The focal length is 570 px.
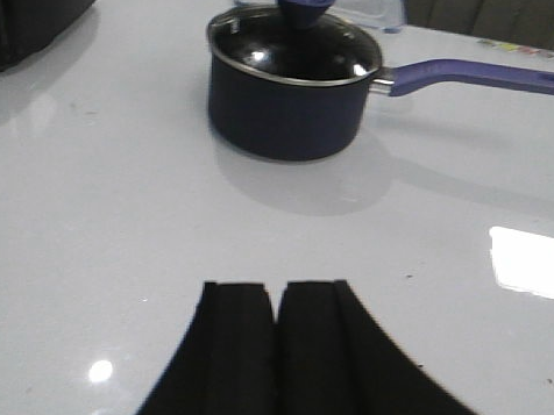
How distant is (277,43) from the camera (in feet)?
1.746

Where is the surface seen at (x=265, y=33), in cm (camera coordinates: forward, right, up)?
(54.3, -1.1, 16.8)

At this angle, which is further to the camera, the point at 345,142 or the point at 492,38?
the point at 492,38

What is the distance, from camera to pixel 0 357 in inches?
13.91

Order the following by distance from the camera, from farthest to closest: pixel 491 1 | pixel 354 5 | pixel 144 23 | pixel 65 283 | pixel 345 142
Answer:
pixel 491 1, pixel 144 23, pixel 354 5, pixel 345 142, pixel 65 283

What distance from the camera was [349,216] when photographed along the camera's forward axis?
50.6 cm

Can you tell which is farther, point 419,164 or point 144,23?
point 144,23

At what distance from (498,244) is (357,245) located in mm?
129

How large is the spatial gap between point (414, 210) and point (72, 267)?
0.298 metres

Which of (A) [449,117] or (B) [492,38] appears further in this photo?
(B) [492,38]

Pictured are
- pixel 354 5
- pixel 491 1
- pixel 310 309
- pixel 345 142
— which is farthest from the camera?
pixel 491 1

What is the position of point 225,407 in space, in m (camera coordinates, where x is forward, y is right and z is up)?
(0.080, -0.007, -0.027)

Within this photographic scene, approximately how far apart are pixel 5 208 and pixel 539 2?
137.4 cm

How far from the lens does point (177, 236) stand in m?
0.455

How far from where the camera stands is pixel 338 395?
3.41 inches

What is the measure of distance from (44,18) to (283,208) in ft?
1.189

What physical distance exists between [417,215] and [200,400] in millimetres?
462

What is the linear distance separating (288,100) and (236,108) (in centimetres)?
5.4

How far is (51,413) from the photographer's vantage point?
13.08 inches

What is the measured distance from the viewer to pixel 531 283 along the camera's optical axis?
0.475 metres

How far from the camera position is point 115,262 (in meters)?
0.424

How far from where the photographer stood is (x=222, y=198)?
0.499m

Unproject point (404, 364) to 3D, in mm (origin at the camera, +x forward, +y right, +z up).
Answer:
(89, 19, -23)
